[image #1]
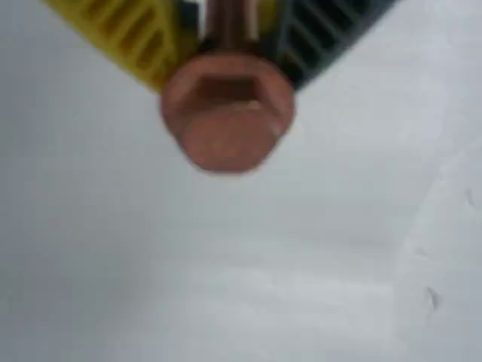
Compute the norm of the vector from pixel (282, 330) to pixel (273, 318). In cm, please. 0.9 cm
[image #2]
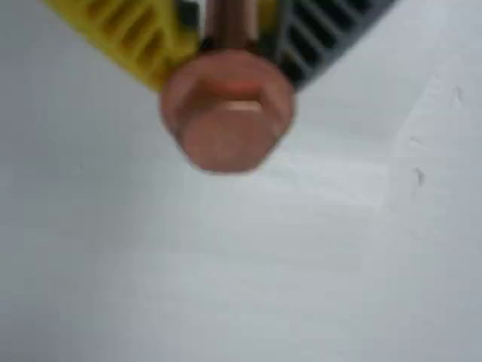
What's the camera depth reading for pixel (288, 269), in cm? 22.9 cm
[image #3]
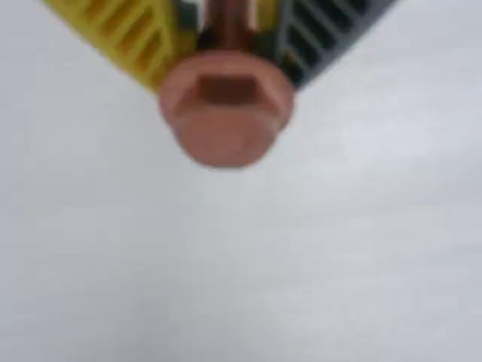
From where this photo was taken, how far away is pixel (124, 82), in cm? 29.5 cm
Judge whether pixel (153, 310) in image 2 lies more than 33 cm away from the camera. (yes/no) no
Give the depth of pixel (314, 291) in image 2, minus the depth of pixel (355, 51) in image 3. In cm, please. -5.1 cm
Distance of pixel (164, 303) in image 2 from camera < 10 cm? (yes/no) no
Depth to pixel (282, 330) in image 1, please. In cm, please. 20.7 cm
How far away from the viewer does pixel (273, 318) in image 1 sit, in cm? 20.9 cm
